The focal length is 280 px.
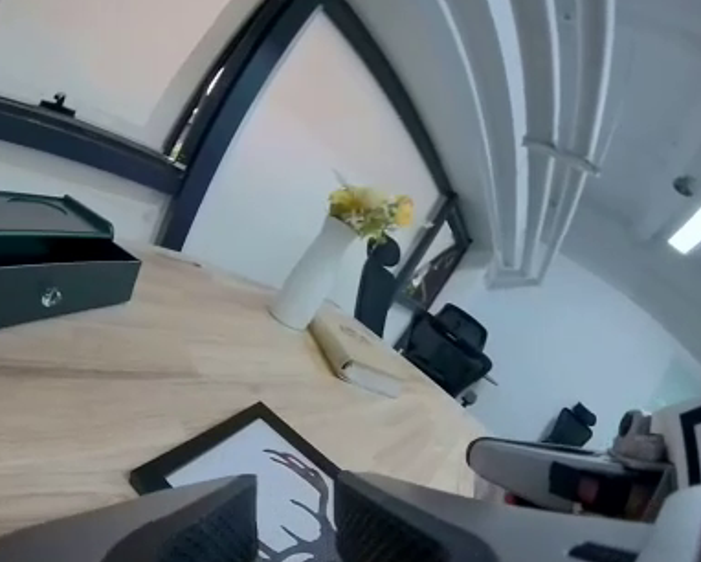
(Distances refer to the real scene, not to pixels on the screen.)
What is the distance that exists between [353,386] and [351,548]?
391 mm

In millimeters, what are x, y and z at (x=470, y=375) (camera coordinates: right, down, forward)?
(655, 475, 1394)

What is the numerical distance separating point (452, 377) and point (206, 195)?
145.6cm

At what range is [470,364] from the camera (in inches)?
54.84

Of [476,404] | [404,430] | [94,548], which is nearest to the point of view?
[94,548]

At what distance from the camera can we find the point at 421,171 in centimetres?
179.8

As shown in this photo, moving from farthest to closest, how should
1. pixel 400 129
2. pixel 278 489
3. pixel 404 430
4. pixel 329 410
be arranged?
pixel 400 129 > pixel 404 430 > pixel 329 410 > pixel 278 489

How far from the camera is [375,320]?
131.3 centimetres

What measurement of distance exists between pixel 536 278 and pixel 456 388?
2.55 meters

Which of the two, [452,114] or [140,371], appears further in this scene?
[452,114]

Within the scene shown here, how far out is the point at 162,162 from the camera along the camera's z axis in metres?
0.69

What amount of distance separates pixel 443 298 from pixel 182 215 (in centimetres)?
262.8

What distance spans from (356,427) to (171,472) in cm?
25.7

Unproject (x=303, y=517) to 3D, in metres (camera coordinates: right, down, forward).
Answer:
(-0.028, 0.169, 0.151)

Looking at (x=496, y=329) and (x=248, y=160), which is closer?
(x=248, y=160)

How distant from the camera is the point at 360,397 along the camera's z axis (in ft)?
1.40

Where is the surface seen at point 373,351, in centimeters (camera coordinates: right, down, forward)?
(5.1, 14.8, 57.7)

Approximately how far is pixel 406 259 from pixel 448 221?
637mm

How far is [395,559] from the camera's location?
53 millimetres

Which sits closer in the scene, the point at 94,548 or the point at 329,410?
the point at 94,548

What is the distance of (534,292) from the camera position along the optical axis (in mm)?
3211

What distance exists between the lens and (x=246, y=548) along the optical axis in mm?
64

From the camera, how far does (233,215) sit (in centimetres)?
98.9
